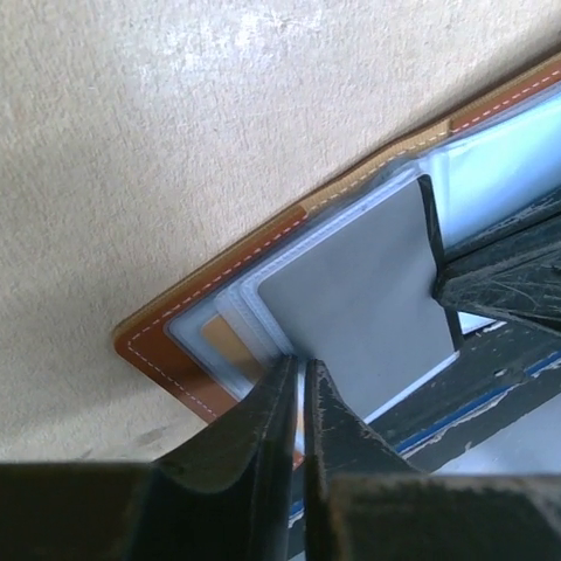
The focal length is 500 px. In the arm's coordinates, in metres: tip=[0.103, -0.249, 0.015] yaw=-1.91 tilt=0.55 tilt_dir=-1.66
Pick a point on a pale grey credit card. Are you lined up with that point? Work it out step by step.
Pale grey credit card: at (357, 292)
Spot straight below the gripper: (284, 343)
Gap right in the image: about 0.020 m
Gap up in the image: about 0.018 m
Image right, in the arm's axes = (cos(yaw), sin(yaw)) = (cos(-1.91), sin(-1.91)) = (-0.333, -0.943)
Image up, in the arm's axes = (-sin(yaw), cos(yaw)) = (0.943, -0.333)
Move = gap right * image right + gap up * image up = 0.020 * (-0.333, -0.943) + 0.018 * (0.943, -0.333) = (0.010, -0.025) m
New position = tip + move = (0.103, -0.249) + (0.010, -0.025) = (0.113, -0.274) m
Length of the move = sqrt(0.010^2 + (-0.025)^2) = 0.027 m
Lined up (within 0.02 m)? 0.027 >= 0.02, so no
